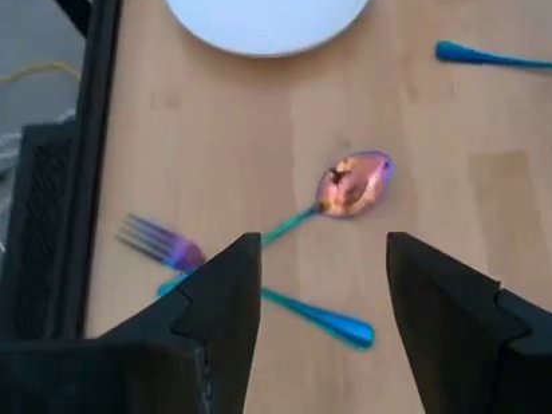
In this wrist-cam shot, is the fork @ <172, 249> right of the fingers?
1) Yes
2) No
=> 2)
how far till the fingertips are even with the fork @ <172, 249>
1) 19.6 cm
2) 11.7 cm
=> 1)
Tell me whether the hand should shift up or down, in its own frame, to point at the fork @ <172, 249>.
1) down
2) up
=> 1)
